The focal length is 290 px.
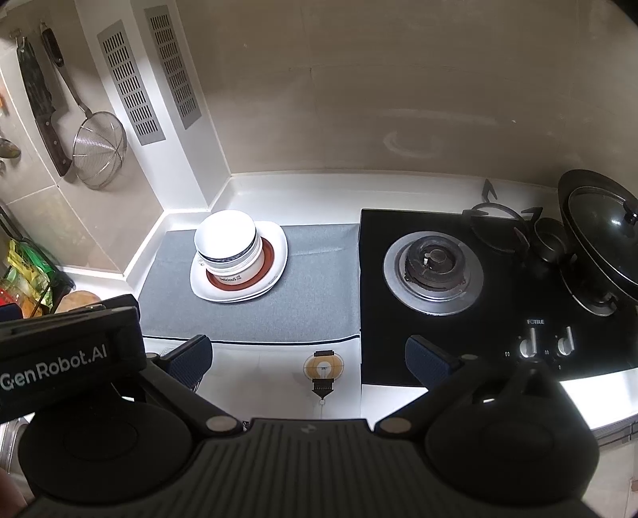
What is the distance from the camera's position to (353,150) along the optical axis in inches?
26.62

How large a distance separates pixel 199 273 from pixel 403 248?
433 millimetres

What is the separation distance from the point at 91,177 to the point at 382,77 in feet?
2.072

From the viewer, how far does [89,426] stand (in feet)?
0.148

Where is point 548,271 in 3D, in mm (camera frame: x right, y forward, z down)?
(527, 506, 6)

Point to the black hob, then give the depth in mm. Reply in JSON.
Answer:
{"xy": [495, 346], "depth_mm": 439}

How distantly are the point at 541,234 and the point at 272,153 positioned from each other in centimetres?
68.8

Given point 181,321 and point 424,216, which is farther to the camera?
point 424,216

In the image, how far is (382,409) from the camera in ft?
1.349

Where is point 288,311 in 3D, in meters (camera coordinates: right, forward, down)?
(-0.042, 0.545, 0.079)

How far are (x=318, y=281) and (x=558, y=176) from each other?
710mm

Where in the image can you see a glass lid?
(598,222)

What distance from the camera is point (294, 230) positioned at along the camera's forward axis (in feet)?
2.212

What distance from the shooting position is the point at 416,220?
0.649 meters

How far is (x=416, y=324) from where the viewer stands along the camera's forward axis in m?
0.494

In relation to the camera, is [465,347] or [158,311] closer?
[465,347]

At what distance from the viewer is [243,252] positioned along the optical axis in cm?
53.6

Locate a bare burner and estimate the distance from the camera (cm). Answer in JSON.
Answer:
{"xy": [432, 271], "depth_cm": 51.6}

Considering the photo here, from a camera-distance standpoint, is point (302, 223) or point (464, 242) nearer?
point (464, 242)

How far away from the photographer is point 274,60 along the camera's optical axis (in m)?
0.523
